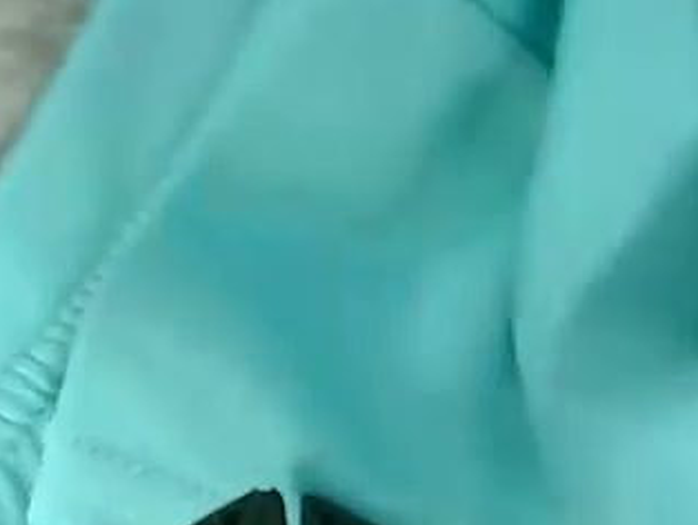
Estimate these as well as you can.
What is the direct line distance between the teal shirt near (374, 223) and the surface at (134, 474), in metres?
Between the teal shirt near (374, 223) and the surface at (134, 474), the distance is 0.05 metres.
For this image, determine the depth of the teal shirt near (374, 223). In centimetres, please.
In this image, the depth of the teal shirt near (374, 223) is roughly 13 centimetres.
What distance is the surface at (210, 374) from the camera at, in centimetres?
Relative to the camera, the surface at (210, 374) sits at a depth of 13 centimetres.
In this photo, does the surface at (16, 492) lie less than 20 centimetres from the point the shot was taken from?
yes
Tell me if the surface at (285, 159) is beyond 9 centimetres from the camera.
yes
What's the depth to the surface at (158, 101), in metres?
The surface at (158, 101) sits 0.13 metres from the camera.
